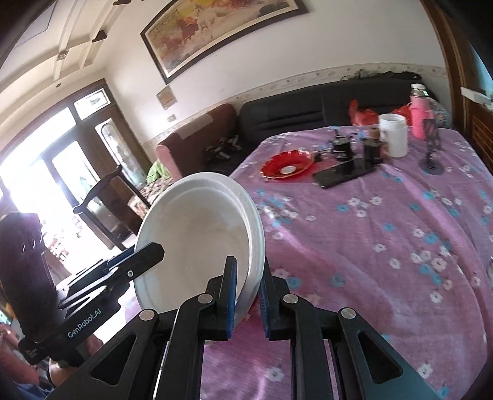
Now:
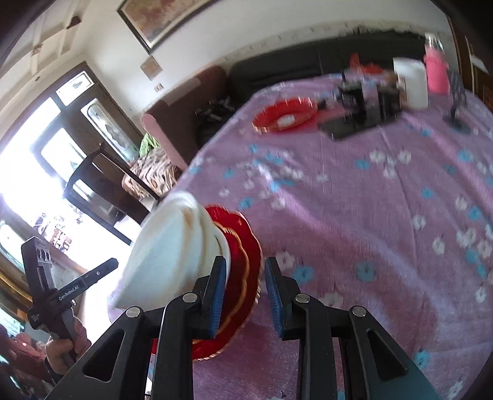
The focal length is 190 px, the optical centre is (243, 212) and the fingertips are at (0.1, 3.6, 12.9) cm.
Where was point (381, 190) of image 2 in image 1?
[354, 226]
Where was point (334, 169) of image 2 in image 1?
[320, 212]
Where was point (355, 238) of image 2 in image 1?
[330, 259]
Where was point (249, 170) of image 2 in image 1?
[257, 209]
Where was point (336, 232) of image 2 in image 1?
[317, 255]
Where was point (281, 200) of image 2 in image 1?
[280, 233]
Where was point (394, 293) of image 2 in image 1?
[358, 294]
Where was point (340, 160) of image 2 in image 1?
[326, 205]
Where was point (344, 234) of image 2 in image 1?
[323, 257]
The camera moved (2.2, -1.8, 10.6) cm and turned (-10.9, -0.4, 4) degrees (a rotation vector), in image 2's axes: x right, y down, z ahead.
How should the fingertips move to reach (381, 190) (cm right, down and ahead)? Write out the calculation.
In image 1: (354, 226)
Lens distortion: too large to triangulate
Depth by eye ≈ 21.2 cm
Right of the camera ≈ 19.2 cm
Down from the camera ≈ -3.1 cm
Offset = (right, down, depth) - fingertips = (19.2, -3.1, 21.2) - (0.1, 3.6, 12.9) = (19.1, -6.7, 8.3) cm
Between the fingers? no
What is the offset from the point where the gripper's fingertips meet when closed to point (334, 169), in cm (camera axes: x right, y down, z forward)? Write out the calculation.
In image 1: (320, 212)
Lens distortion: too large to triangulate
Depth by eye ≈ 27.2 cm
Right of the camera ≈ 14.4 cm
Down from the camera ≈ -6.8 cm
Offset = (right, down, depth) - fingertips = (14.4, -6.8, 27.2) - (0.1, 3.6, 12.9) = (14.3, -10.4, 14.3) cm
Between the fingers? no
